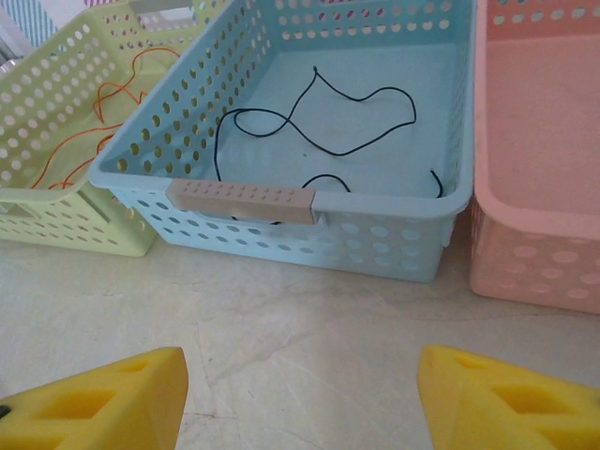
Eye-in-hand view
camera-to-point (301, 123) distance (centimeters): 33.2
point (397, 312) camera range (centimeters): 21.0
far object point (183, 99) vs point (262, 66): point (262, 66)
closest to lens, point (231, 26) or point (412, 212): point (412, 212)
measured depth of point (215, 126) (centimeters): 32.3
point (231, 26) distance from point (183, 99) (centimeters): 10.3
